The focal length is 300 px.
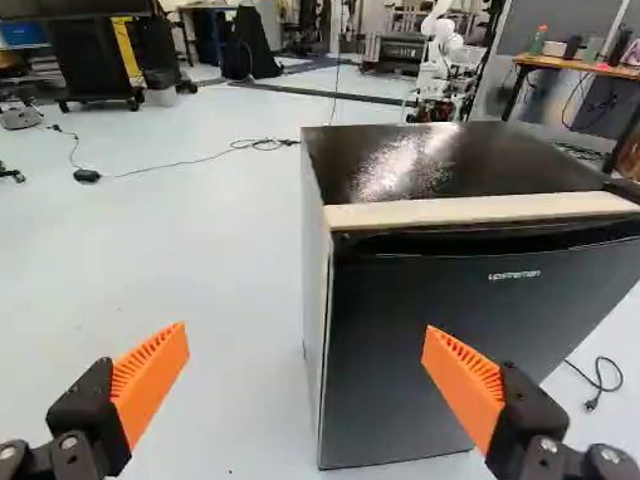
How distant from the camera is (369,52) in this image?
19.838 ft

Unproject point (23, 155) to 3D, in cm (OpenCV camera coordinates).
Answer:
(-274.3, -78.6, 268.7)

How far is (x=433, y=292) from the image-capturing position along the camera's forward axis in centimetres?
39.8

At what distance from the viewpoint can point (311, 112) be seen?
13.044ft

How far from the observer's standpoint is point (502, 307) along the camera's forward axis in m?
0.44

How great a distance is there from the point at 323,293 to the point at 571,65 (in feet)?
9.79

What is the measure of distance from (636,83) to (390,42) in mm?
4287

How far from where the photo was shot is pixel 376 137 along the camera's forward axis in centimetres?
61.9

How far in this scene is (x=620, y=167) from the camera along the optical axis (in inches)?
104.45

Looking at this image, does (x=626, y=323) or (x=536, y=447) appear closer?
(x=536, y=447)

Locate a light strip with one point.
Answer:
(484,211)

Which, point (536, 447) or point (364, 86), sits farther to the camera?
point (364, 86)

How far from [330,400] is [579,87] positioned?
141.12 inches

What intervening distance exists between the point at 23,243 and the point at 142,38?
3417mm

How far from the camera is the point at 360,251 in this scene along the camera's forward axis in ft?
1.15

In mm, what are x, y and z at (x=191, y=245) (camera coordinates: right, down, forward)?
(-714, 33, 1644)

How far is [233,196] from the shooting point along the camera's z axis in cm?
211.5

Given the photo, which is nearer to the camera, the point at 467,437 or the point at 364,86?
the point at 467,437
